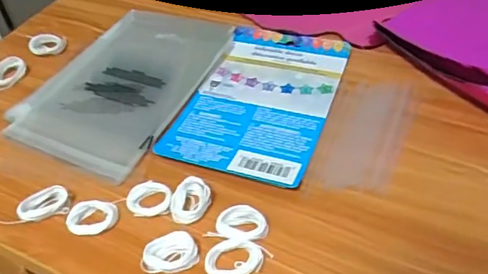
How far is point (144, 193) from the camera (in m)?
0.35
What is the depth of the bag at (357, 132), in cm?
38.4
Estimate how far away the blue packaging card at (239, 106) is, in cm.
42.2
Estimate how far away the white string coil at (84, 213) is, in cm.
34.6
